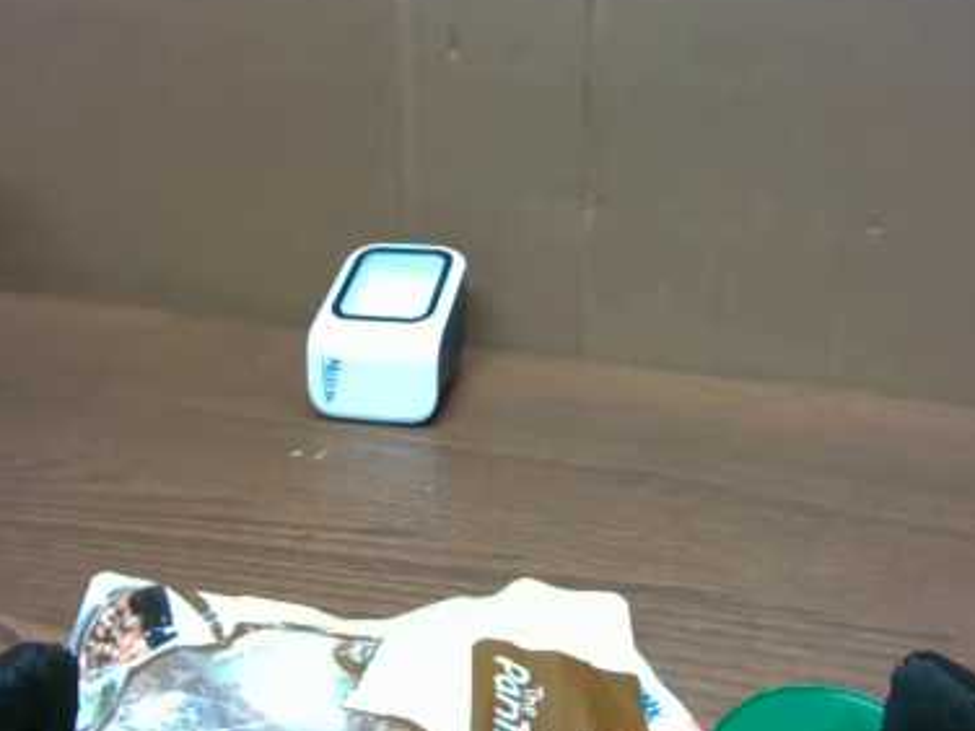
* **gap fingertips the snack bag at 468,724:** 8 inches
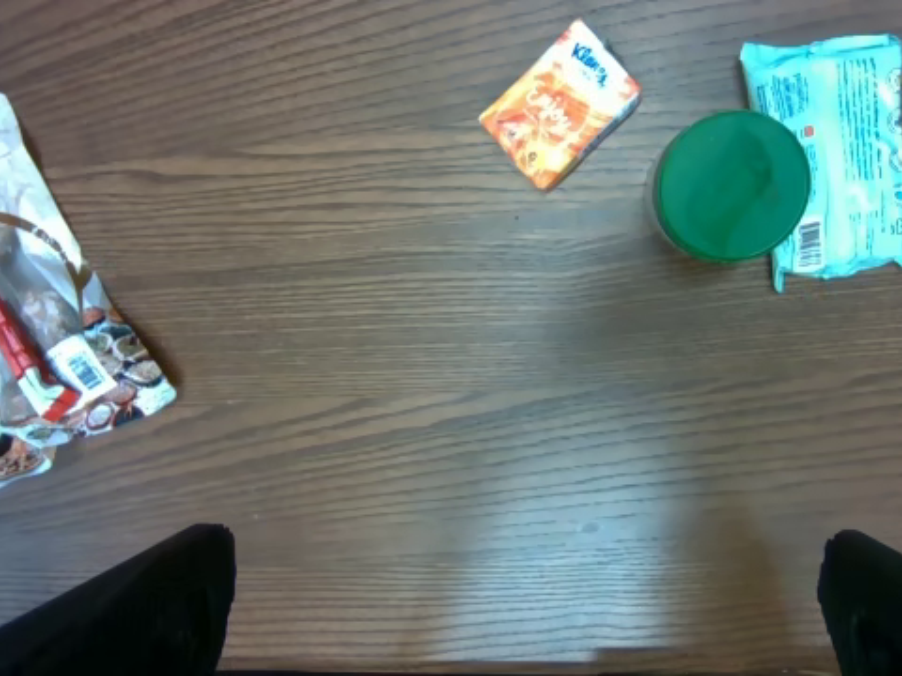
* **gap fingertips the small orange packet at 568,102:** 11 inches
